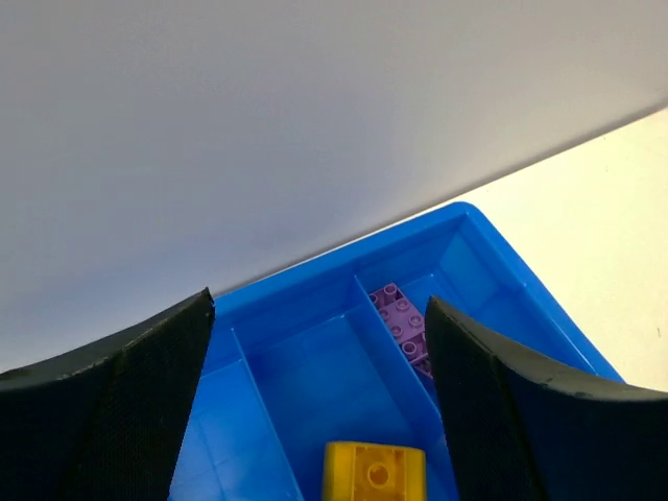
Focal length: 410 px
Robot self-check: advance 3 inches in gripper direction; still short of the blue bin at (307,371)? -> No.
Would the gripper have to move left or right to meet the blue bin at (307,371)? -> Left.
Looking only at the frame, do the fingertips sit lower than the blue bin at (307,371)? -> No.
